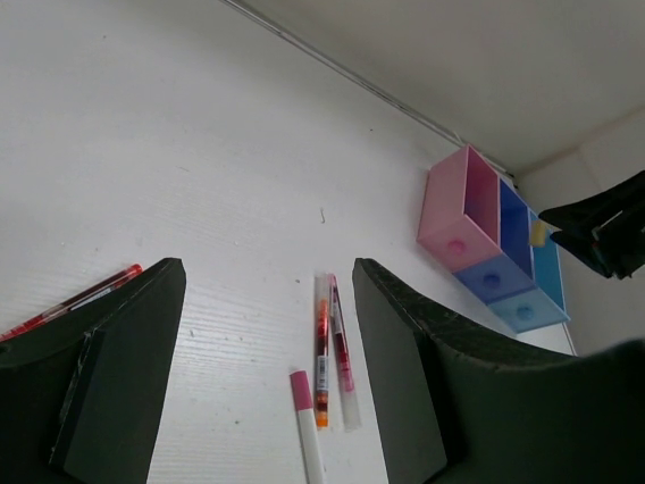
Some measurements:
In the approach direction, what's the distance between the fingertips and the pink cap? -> 42 millimetres forward.
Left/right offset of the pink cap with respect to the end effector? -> Close to 19 millimetres right.
